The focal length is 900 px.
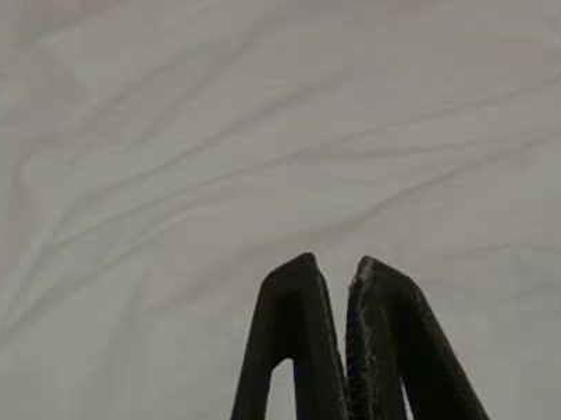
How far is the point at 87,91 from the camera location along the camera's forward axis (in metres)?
0.42

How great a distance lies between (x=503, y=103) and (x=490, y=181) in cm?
7.5

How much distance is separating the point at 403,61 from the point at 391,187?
0.11 m

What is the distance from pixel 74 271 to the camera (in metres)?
0.32

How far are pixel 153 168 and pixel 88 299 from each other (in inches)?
3.16

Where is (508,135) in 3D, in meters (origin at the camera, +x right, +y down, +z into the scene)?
(0.101, -0.032, 0.400)

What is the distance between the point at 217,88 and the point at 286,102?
0.113 ft

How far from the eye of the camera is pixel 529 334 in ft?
1.01

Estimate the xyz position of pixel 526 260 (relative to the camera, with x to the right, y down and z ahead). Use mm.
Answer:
(91, 19, 330)

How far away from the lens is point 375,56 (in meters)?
0.45

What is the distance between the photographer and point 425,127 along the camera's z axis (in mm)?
405

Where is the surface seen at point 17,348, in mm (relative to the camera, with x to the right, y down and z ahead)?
(-89, 47, 296)

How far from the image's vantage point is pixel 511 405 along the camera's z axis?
292mm

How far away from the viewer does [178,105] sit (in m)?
0.41

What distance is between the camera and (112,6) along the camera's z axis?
1.588ft

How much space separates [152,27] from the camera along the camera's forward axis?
470 millimetres
